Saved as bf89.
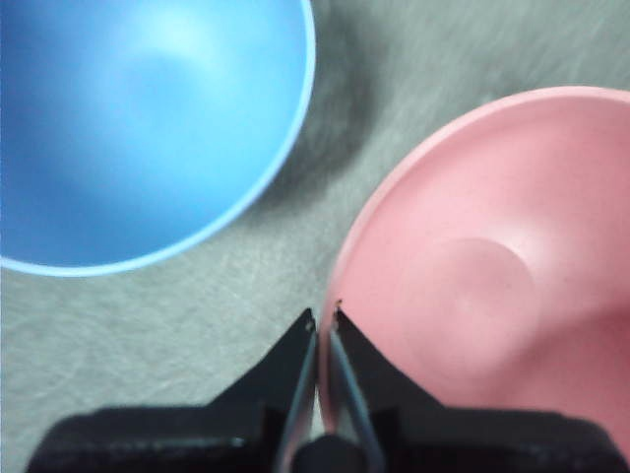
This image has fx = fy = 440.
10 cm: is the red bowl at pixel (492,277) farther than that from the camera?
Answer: Yes.
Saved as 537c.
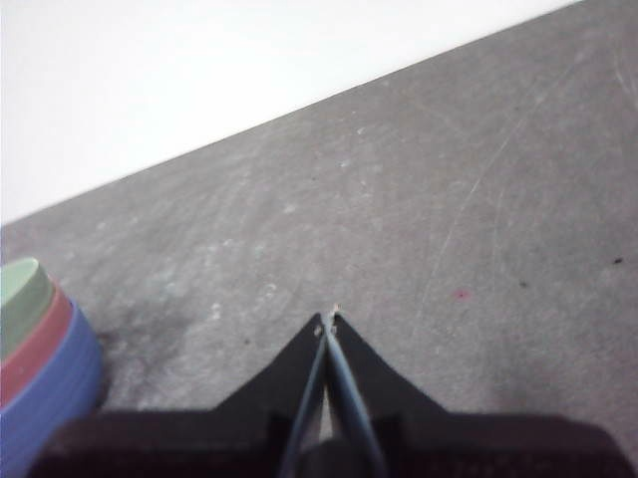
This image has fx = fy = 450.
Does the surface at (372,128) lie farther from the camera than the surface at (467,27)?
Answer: No.
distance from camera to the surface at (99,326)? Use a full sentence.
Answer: The camera is separated from the surface at (99,326) by 44.4 cm.
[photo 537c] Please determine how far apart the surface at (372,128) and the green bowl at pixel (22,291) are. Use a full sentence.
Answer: The distance separating the surface at (372,128) and the green bowl at pixel (22,291) is roughly 41.3 cm.
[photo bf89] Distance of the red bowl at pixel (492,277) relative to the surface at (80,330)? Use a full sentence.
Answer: The surface at (80,330) and the red bowl at pixel (492,277) are 18.5 cm apart.
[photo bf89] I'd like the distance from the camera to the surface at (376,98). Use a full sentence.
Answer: The z-distance from the camera to the surface at (376,98) is 21.9 cm.
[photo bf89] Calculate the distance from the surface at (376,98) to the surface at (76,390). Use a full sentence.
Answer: The 3D distance between the surface at (376,98) and the surface at (76,390) comes to 19.8 cm.
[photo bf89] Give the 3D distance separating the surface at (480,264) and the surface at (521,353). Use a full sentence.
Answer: A string stretched from the surface at (480,264) to the surface at (521,353) would measure 3.8 cm.
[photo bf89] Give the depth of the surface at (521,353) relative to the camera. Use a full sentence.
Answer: The image puts the surface at (521,353) at a depth of 17.5 cm.
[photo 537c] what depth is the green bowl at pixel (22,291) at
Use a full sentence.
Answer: The scene depth at the green bowl at pixel (22,291) is 28.2 cm.
